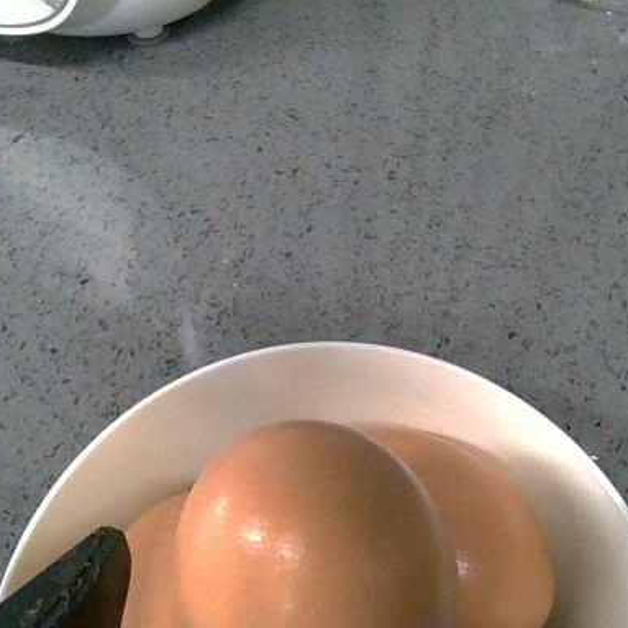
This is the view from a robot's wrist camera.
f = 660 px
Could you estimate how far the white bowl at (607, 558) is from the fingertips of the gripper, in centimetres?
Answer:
The distance separating the white bowl at (607, 558) from the fingertips is 4.7 cm.
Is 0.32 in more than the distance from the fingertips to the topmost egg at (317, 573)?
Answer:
no
